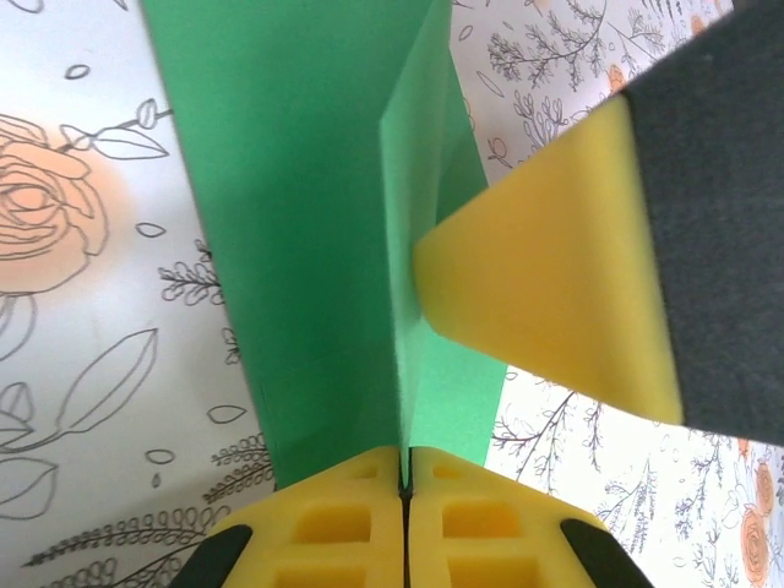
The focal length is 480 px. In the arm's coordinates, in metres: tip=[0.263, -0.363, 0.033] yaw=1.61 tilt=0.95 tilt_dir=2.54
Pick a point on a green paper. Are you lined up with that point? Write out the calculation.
Green paper: pixel (292, 94)
Going straight down, the gripper lands at: (356, 463)
Offset right in the picture ≈ -0.025 m
Offset up in the picture ≈ 0.078 m
Picture right, in the arm's axes = (cos(yaw), sin(yaw)) = (cos(1.61), sin(1.61)) = (-0.039, 0.999)
Picture up, in the arm's axes = (-sin(yaw), cos(yaw)) = (-0.999, -0.039)
Move = offset right × picture right + offset up × picture up = -0.025 × (-0.039, 0.999) + 0.078 × (-0.999, -0.039) = (-0.077, -0.028) m
Goal = tip + move = (0.263, -0.363) + (-0.077, -0.028) = (0.186, -0.391) m
Distance to move = √((-0.077)² + (-0.028)²) = 0.082 m
Lined up (within 0.02 m)? 0.082 ≥ 0.02, so no
